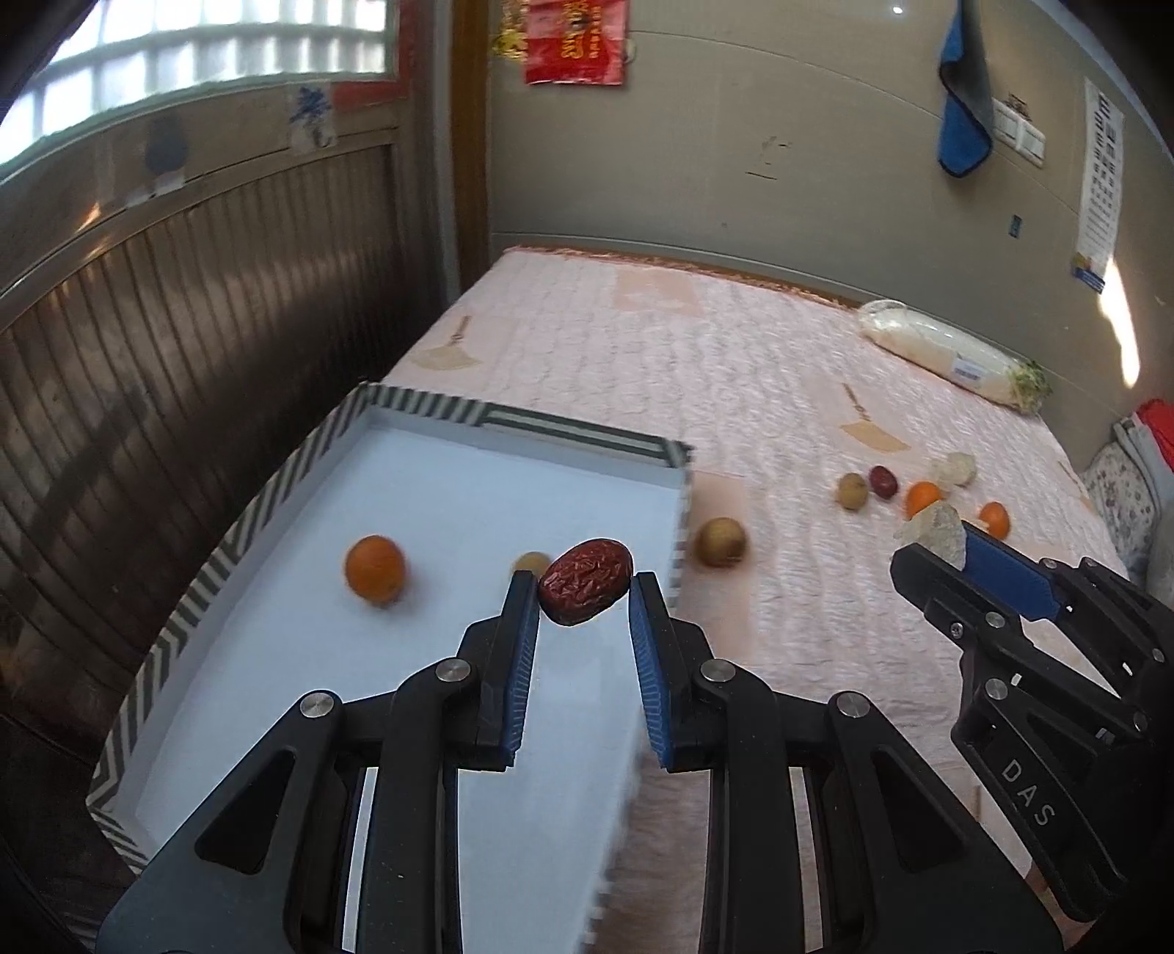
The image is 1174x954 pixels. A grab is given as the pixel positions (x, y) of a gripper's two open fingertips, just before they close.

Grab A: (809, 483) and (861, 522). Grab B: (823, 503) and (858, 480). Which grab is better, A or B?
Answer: B

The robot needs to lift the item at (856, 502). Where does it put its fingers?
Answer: [[823, 479], [873, 517]]

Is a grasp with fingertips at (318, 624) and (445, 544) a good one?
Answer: Yes

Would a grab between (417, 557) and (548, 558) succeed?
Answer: No

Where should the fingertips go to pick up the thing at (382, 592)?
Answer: [[337, 608], [427, 560]]

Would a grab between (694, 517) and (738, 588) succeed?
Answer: No

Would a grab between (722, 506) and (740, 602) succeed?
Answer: Yes

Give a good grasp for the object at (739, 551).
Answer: [[711, 601], [727, 509]]

